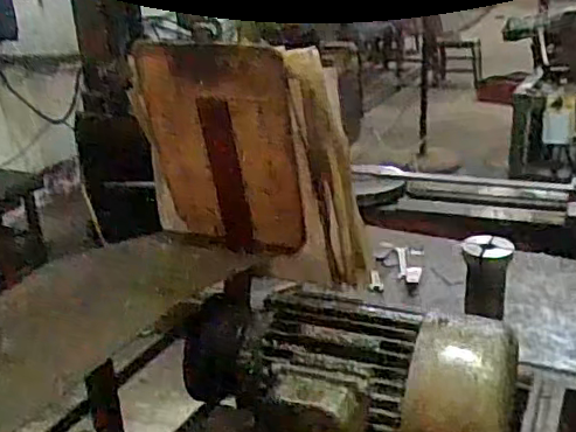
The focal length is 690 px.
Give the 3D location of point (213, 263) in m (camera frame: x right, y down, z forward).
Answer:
(-0.102, 0.064, 0.943)

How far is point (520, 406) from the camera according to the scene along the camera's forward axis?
2.540 feet

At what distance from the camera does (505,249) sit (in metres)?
0.952

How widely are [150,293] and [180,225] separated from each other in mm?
145

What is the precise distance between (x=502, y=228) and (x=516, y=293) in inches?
11.26

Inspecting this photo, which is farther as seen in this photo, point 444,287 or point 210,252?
point 444,287

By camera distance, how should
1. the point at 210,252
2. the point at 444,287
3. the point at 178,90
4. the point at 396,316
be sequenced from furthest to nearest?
1. the point at 444,287
2. the point at 210,252
3. the point at 178,90
4. the point at 396,316

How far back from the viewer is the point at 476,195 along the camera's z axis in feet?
4.538

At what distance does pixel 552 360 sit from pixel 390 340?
0.313 m

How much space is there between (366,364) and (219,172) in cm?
34.6

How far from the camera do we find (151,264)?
2.893 feet

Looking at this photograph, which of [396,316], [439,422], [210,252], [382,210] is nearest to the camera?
[439,422]

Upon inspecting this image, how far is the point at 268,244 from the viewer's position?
0.958 metres

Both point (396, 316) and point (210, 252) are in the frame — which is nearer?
point (396, 316)

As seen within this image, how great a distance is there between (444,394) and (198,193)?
1.494 ft

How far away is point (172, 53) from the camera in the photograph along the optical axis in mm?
804

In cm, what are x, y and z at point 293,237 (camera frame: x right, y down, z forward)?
(0.8, 2.9, 92.9)

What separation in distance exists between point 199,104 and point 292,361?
0.339 meters

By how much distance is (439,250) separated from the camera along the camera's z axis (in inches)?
46.67

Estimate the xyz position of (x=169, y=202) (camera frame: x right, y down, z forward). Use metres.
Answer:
(-0.171, -0.019, 1.002)

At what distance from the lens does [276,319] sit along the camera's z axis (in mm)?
767

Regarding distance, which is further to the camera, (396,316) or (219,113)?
(219,113)

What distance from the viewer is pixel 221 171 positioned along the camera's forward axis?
0.909m
